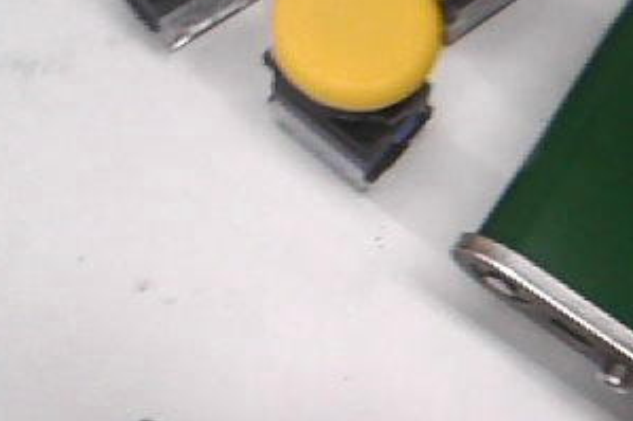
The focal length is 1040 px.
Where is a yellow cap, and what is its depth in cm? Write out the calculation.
Location: (356, 24)
Edges: (274, 29), (441, 29)
Size in pixels = 441 − 274 = 167 px
True size ≈ 3.7 cm
Depth = focal length × true size ÷ size in pixels = 1040 × 3.7 ÷ 167 = 23.0 cm
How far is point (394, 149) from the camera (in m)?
0.282
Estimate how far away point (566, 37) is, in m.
0.314
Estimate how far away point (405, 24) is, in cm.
23.3
